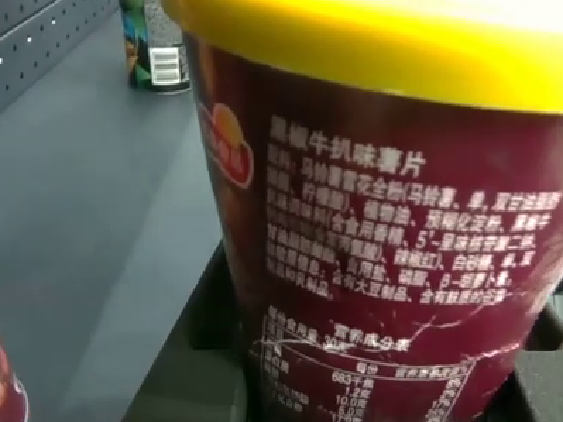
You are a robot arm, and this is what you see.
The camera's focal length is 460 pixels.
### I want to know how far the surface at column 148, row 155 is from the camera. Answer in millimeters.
394 mm

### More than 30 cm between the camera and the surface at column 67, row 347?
no

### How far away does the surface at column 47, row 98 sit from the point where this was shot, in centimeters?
48.7 cm

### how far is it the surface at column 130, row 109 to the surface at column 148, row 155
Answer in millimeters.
95 mm

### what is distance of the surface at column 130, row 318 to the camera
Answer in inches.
10.1 in

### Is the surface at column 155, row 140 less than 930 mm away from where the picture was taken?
yes

